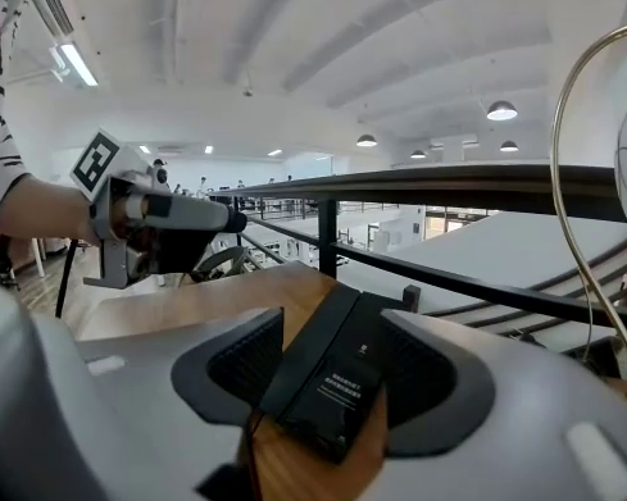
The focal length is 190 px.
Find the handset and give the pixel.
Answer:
(309,349)

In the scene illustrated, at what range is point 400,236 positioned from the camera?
689.5 centimetres

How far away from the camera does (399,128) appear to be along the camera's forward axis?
508.1 centimetres

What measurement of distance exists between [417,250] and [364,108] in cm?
476.6

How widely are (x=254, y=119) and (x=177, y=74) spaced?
2.082 meters

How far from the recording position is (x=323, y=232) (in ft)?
2.250

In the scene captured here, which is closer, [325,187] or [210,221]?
[210,221]

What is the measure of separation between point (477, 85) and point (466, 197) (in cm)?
529.9

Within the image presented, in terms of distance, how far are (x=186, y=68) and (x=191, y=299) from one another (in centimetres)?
490.1

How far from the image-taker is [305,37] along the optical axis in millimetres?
2242

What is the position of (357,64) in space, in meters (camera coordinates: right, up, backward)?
(0.861, 3.883, -2.910)

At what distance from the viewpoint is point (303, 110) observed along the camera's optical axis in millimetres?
4385

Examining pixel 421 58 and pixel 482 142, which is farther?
pixel 482 142

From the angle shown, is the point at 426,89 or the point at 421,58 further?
the point at 426,89

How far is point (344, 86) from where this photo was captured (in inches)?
146.86

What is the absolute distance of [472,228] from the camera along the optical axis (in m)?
1.418

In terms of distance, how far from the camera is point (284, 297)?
484 millimetres

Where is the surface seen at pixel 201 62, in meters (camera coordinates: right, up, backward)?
(-2.363, 3.604, -2.519)
